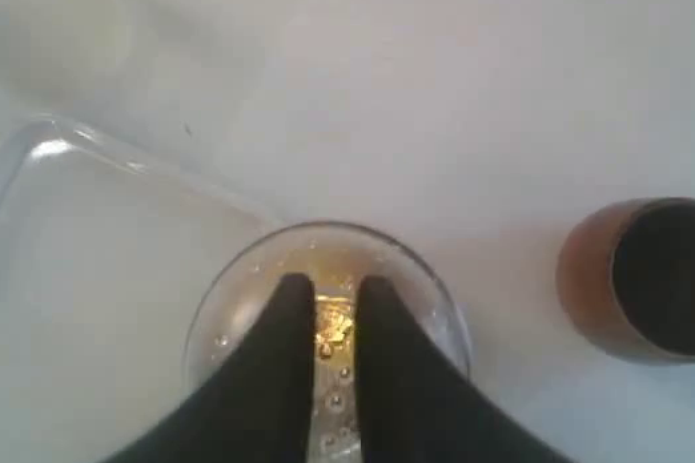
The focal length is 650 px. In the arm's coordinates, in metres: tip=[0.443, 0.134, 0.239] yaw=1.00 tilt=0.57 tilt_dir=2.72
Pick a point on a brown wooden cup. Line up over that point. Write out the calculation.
Brown wooden cup: at (655, 274)
Spot straight below the gripper: (353, 350)
Offset right in the picture ≈ 0.138 m
Offset up in the picture ≈ 0.030 m
Picture right, in the arm's axes = (cos(yaw), sin(yaw)) = (cos(1.00), sin(1.00)) = (0.540, 0.841)
Picture up, in the arm's axes = (-sin(yaw), cos(yaw)) = (-0.841, 0.540)
Move = offset right * picture right + offset up * picture up = 0.138 * (0.540, 0.841) + 0.030 * (-0.841, 0.540) = (0.049, 0.132) m
New position = tip + move = (0.443, 0.134) + (0.049, 0.132) = (0.492, 0.266) m
Length of the move = sqrt(0.049^2 + 0.132^2) = 0.141 m
Lined up before the move (within 0.02 m)? 0.141 >= 0.02, so no
